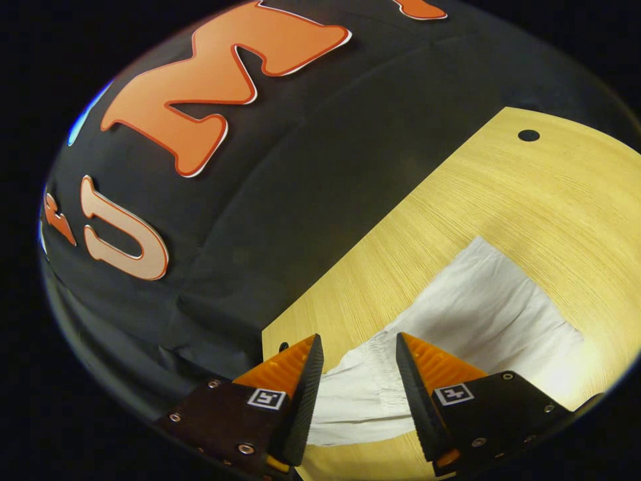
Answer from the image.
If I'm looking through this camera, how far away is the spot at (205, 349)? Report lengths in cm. 63.6cm.
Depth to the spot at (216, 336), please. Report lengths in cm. 63.4cm.
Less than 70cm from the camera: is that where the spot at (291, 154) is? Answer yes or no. Yes.
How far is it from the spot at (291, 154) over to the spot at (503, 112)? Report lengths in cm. 56.2cm.
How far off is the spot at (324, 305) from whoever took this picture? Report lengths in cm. 52.4cm.
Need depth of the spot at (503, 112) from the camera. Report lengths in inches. 11.8in.
